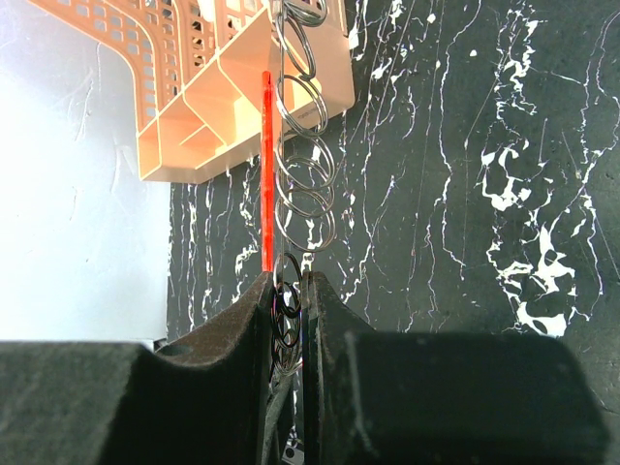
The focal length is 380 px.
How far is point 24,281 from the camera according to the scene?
0.58m

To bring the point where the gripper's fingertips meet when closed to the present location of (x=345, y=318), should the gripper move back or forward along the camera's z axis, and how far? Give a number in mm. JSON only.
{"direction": "back", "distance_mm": 56}

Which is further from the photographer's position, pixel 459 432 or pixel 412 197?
pixel 412 197

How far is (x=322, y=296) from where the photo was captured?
0.11m

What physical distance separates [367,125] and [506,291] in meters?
0.17

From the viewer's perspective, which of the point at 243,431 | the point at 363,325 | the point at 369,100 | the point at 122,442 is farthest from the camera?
the point at 369,100

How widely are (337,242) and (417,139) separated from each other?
0.12m

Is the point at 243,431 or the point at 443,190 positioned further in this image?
the point at 443,190

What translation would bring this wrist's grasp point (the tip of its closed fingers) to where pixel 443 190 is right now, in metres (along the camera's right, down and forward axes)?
(0.105, -0.050, 0.129)

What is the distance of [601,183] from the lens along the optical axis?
20.6 centimetres

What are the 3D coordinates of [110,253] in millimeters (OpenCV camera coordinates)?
(-343, 30, 650)

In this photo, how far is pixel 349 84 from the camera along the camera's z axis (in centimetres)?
33.8

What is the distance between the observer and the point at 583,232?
0.21 metres

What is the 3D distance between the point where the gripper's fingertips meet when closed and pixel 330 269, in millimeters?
223

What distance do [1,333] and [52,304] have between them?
0.07 metres

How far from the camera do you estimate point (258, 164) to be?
46.0 centimetres

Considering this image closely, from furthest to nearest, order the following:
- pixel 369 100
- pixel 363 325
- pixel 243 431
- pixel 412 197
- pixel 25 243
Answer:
pixel 25 243
pixel 369 100
pixel 412 197
pixel 363 325
pixel 243 431

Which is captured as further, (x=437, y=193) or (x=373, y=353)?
(x=437, y=193)

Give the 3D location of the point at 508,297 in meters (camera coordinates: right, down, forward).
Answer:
(0.128, 0.040, 0.245)

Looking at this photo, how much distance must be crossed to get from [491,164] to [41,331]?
68.6cm

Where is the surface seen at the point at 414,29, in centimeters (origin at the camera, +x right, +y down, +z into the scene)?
(8.0, -16.0, 29.3)

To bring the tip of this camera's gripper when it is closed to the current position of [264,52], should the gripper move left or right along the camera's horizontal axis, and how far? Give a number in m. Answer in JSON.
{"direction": "left", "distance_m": 0.034}

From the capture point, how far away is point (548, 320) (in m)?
0.23

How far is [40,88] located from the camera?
0.56 metres

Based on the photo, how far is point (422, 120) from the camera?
289mm

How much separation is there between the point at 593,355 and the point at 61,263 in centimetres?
68.5

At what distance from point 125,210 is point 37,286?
0.577 ft
